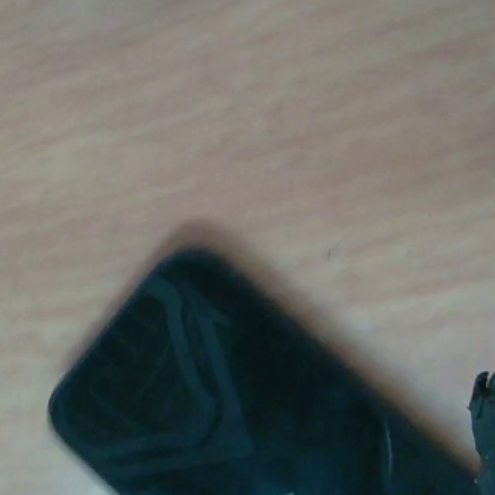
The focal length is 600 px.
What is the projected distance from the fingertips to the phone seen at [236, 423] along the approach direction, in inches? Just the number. 1.5
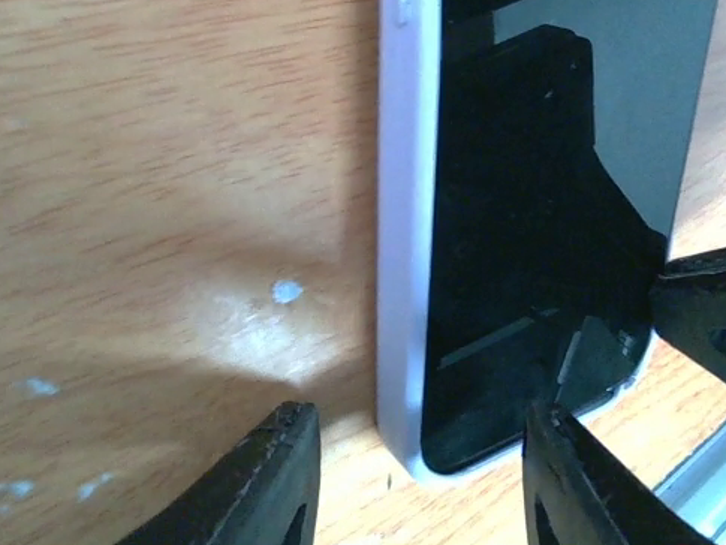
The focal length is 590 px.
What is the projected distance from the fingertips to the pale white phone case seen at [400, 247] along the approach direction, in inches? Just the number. 0.3
